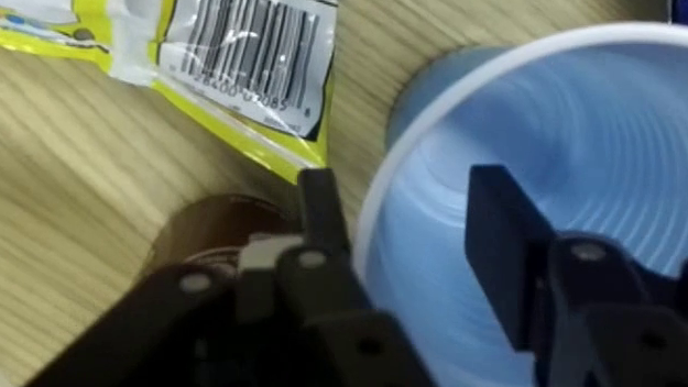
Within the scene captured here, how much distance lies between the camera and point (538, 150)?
9.56 inches

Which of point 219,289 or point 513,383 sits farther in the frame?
point 513,383

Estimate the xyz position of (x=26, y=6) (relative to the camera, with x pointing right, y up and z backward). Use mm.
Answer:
(-81, 48, -196)

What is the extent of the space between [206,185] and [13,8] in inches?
3.51

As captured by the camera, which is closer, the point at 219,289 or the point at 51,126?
the point at 219,289

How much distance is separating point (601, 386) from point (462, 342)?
85 millimetres

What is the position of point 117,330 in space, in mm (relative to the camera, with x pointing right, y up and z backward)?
(-31, -19, -108)

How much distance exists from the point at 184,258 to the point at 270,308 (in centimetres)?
10.2

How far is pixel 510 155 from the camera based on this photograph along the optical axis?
9.75 inches

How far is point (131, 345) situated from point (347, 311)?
0.03 meters

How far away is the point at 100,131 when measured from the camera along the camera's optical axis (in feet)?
0.84

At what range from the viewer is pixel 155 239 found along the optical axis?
26.2 centimetres

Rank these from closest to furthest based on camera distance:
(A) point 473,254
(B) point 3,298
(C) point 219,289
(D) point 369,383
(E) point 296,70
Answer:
(D) point 369,383 → (C) point 219,289 → (A) point 473,254 → (E) point 296,70 → (B) point 3,298

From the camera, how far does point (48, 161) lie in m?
0.26

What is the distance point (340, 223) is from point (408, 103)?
10.8 centimetres

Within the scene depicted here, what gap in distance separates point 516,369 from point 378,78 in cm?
10.7

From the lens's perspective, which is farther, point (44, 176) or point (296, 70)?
point (44, 176)

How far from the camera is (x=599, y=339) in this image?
10.4 centimetres

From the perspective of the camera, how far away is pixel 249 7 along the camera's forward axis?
195 millimetres

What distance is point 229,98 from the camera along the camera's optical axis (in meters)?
0.20

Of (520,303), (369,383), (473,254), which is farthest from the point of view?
(473,254)

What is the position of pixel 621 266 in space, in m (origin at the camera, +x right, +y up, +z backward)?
(0.042, -0.011, -0.130)

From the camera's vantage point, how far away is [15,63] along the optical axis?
0.25m
